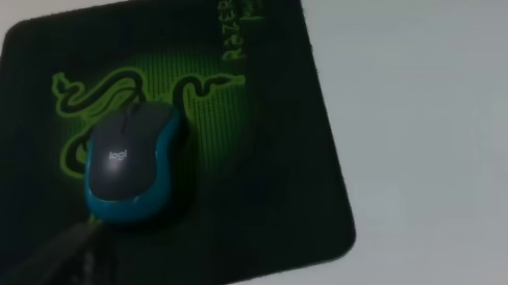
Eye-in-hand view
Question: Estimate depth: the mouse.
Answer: Seen from the camera, the mouse lies at a depth of 40.2 cm.

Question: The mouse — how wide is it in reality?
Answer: Width-wise, the mouse comes in at 5.5 cm.

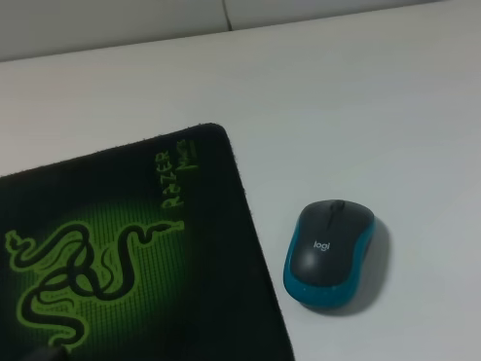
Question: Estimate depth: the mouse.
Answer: Seen from the camera, the mouse lies at a depth of 40.6 cm.

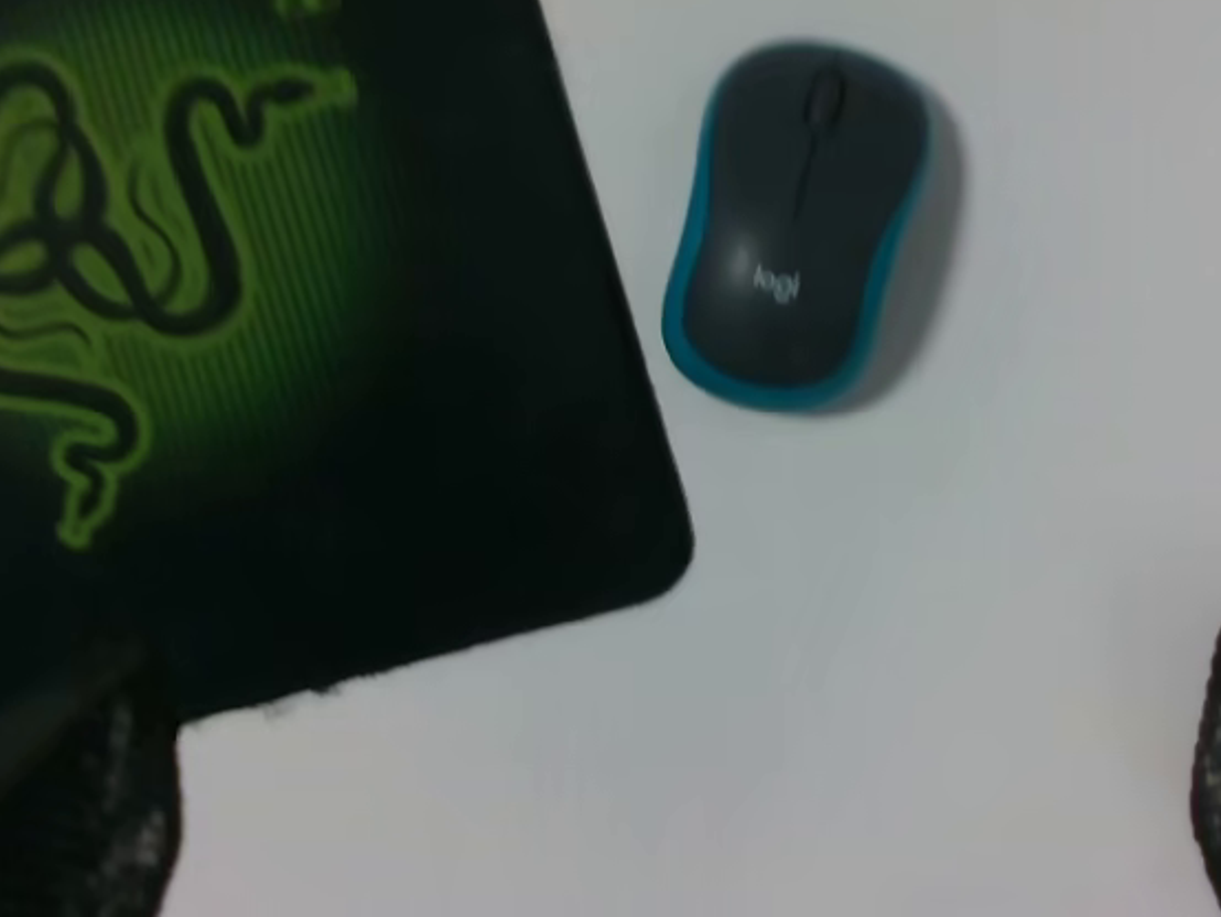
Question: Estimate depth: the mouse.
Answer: Seen from the camera, the mouse lies at a depth of 32.1 cm.

